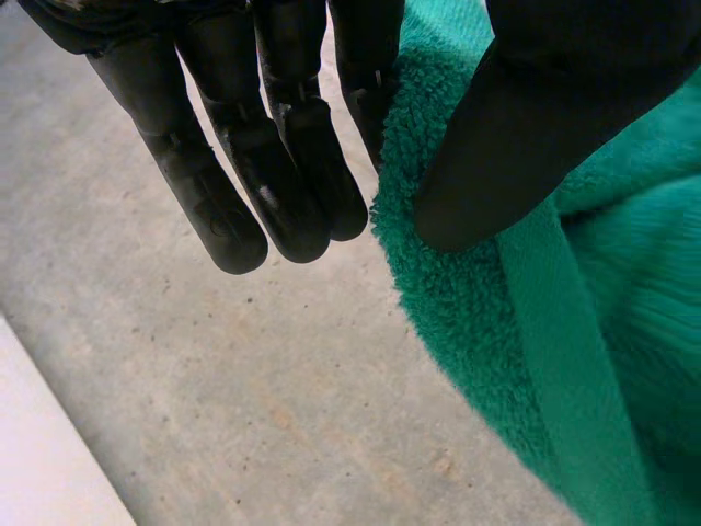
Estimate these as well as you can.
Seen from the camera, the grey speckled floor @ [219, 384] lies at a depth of 58 cm.
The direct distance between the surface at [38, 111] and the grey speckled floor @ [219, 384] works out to 70 cm.
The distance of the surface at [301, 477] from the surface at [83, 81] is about 86 cm.
